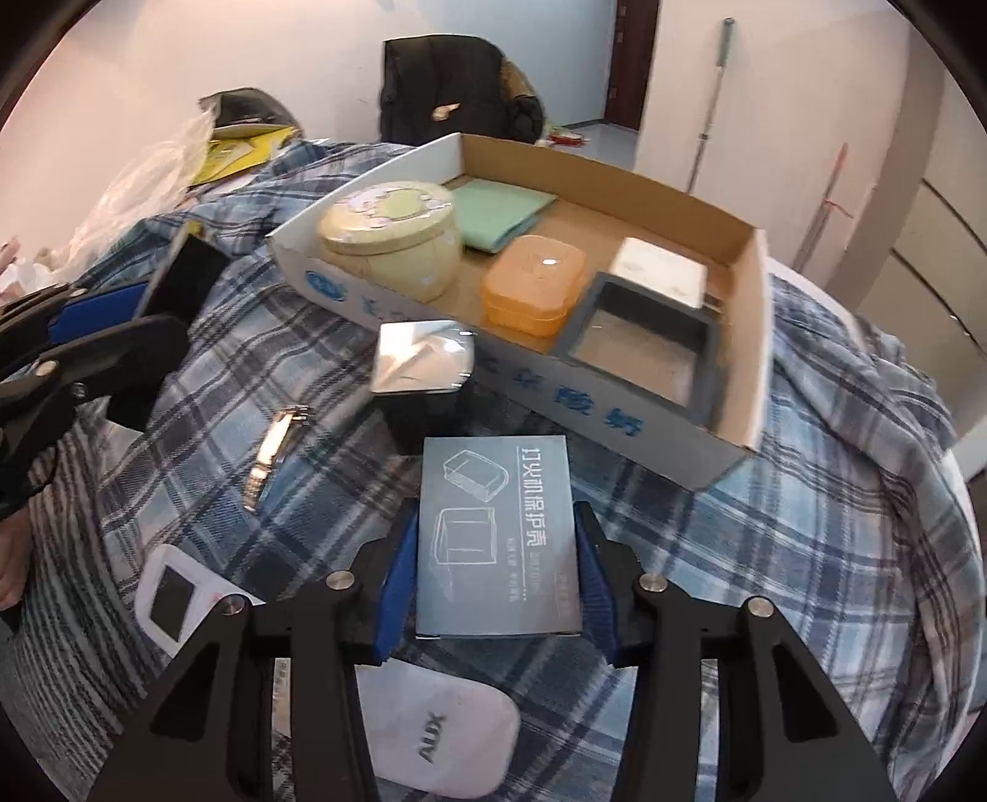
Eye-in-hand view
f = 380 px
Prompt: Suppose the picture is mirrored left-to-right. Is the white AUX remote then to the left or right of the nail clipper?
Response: left

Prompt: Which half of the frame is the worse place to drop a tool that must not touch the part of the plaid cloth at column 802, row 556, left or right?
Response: right

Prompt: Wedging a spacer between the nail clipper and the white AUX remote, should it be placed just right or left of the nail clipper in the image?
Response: right

